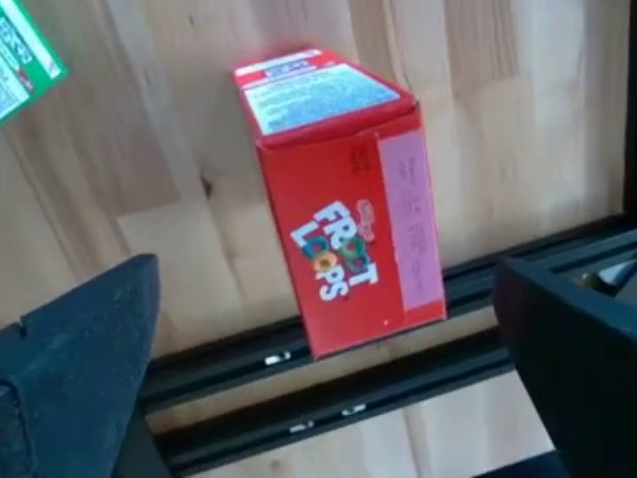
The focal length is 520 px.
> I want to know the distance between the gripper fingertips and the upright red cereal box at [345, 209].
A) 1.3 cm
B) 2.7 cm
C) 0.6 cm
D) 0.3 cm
B)
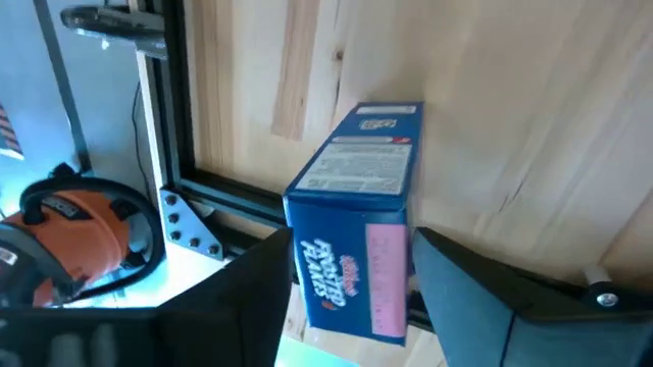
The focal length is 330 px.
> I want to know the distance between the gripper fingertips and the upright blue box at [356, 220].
0.8 cm.
